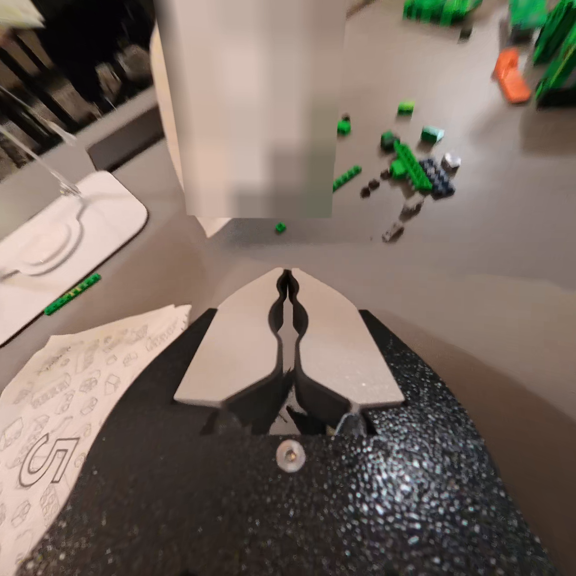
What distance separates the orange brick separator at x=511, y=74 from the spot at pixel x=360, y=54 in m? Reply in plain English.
It's about 0.192 meters.
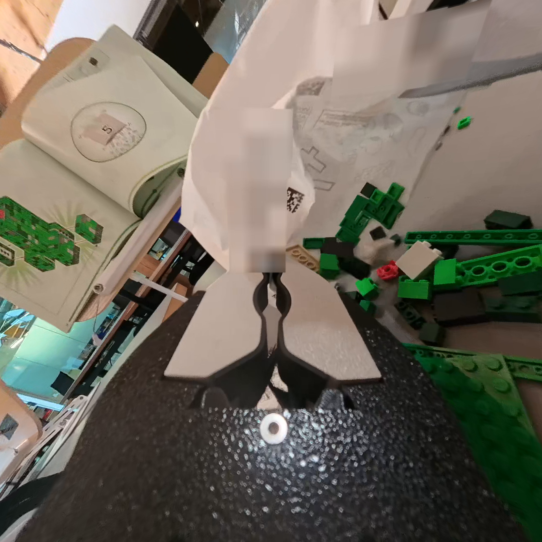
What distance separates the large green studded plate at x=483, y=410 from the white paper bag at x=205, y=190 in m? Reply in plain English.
It's about 0.165 meters.
